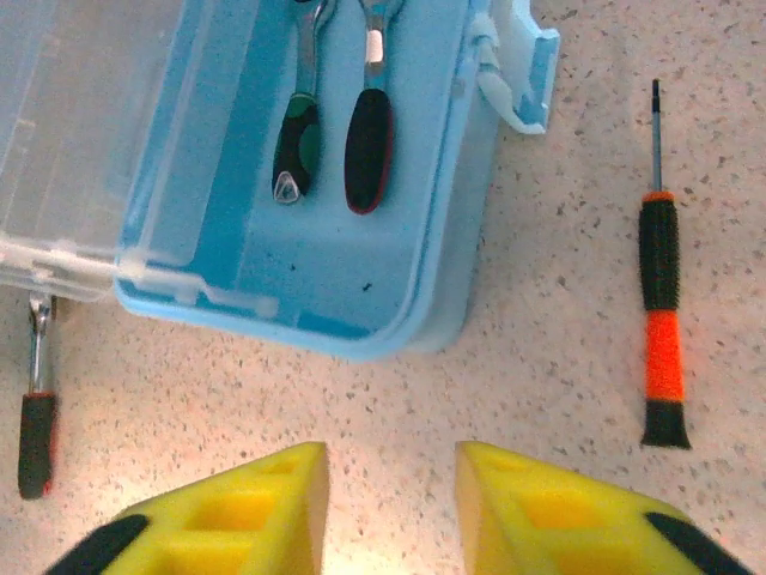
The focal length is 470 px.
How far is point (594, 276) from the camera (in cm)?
19.1
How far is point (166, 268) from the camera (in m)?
0.197
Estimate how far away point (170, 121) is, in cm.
20.5
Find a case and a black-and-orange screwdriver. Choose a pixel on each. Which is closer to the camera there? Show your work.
Case: at (239, 234), depth: about 27.0 cm
Black-and-orange screwdriver: at (660, 318), depth: about 17.1 cm
Compare the depths: 17.1 < 27.0
Closer: black-and-orange screwdriver
